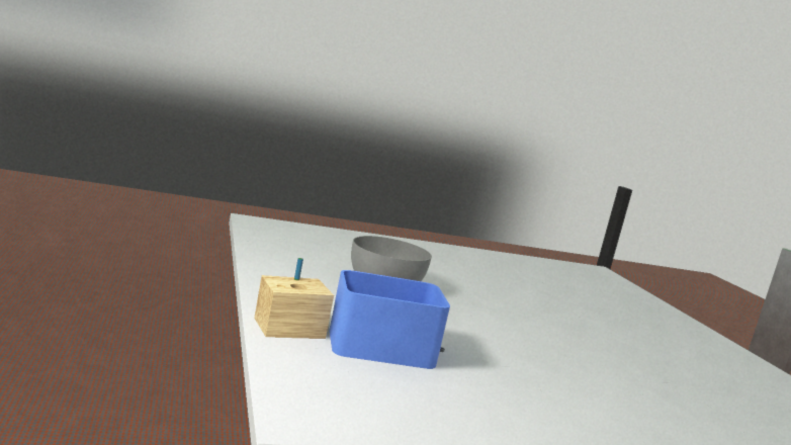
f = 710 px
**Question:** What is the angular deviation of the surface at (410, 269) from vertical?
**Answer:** approx. 5 deg

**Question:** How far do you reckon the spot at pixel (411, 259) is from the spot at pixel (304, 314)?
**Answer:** approx. 453 mm

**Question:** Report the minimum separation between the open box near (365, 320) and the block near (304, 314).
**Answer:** approx. 8 mm

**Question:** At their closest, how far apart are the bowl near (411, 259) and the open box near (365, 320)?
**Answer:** approx. 174 mm

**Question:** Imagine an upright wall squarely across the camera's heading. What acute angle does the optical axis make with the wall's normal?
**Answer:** approx. 12 deg

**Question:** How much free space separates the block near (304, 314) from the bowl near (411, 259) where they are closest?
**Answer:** approx. 209 mm

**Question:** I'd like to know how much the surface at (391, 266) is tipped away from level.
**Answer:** approx. 86 deg

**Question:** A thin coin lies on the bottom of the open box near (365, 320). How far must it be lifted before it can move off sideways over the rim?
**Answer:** approx. 100 mm

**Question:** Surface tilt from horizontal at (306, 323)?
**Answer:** approx. 90 deg

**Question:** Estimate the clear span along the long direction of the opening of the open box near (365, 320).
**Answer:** approx. 161 mm

